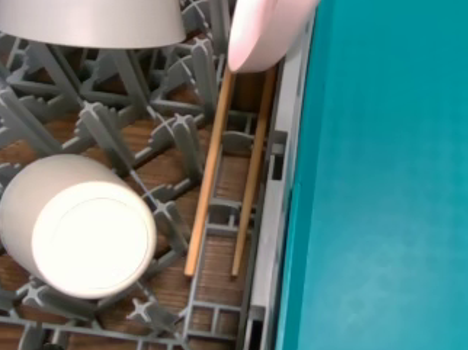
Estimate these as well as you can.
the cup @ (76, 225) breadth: 5.7 centimeters
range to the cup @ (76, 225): 21.6 centimeters
